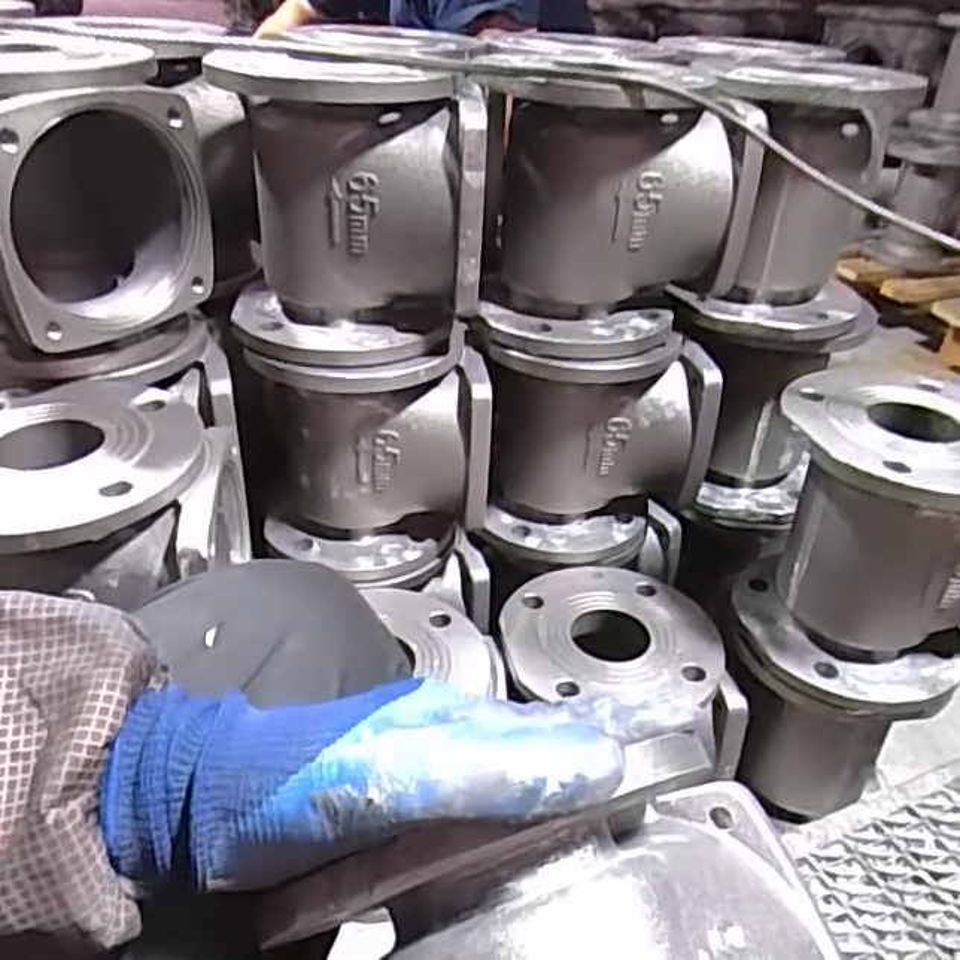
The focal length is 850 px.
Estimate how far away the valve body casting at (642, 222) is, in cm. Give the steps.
Opposite edges: (499, 210), (753, 210)
True size ≈ 19.8 cm
Size in the image = 753 - 499 = 254 px
Distance from the camera = focal length · true size / size in the image = 850 · 19.8 / 254 = 66.3 cm
